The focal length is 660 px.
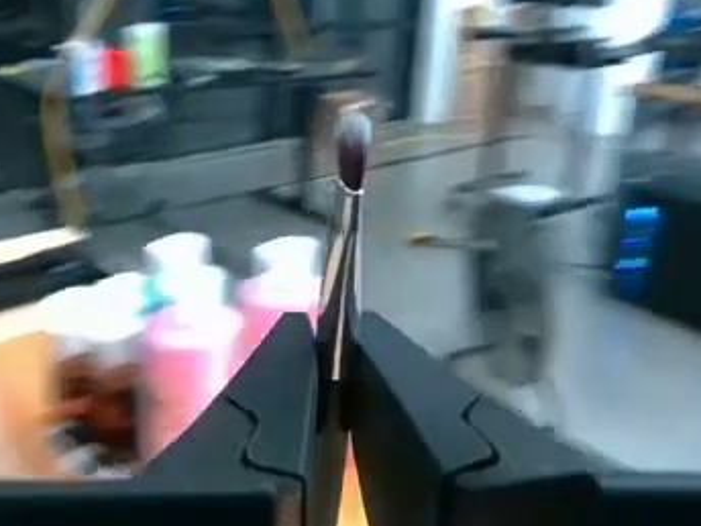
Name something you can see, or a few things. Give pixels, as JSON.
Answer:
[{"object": "brush", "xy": [337, 243]}]

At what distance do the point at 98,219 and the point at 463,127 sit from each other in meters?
3.273

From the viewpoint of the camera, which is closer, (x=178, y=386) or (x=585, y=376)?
(x=178, y=386)

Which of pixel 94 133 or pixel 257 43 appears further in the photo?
pixel 257 43

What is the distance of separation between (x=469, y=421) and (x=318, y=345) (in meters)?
0.029

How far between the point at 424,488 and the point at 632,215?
9.463 feet

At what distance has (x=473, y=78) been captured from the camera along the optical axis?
5355 millimetres

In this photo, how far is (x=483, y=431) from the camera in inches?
2.70

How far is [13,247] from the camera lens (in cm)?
73.3

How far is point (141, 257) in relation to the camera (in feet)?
9.224

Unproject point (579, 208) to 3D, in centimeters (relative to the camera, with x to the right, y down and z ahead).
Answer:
(120.2, -29.4, 364.8)

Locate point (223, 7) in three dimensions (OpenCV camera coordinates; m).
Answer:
(-0.771, -1.549, 3.841)

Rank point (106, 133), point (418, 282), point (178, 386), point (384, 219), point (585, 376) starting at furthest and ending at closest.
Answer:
point (384, 219), point (106, 133), point (418, 282), point (585, 376), point (178, 386)

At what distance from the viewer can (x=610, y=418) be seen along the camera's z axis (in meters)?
2.065

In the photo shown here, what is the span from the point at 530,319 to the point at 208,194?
89.92 inches

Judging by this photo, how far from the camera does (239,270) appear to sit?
2.786 meters

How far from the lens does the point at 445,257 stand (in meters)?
3.089

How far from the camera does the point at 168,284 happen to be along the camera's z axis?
352mm
